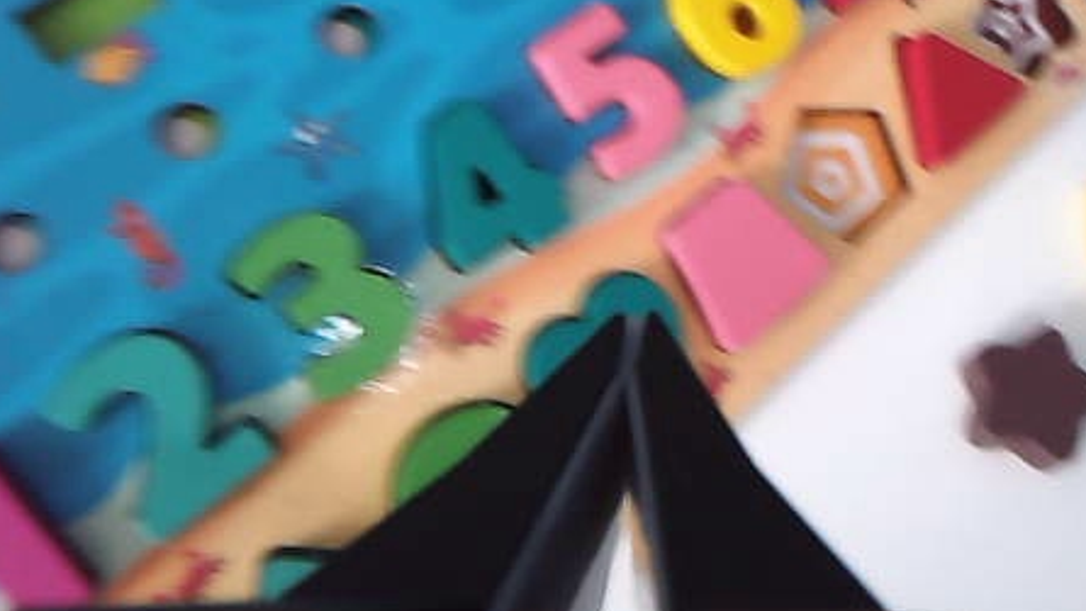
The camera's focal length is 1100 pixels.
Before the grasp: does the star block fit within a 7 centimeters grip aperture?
Yes.

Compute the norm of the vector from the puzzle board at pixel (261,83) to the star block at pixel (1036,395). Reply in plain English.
~18.9 centimeters

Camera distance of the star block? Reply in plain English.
I'd say 26.3 centimeters.

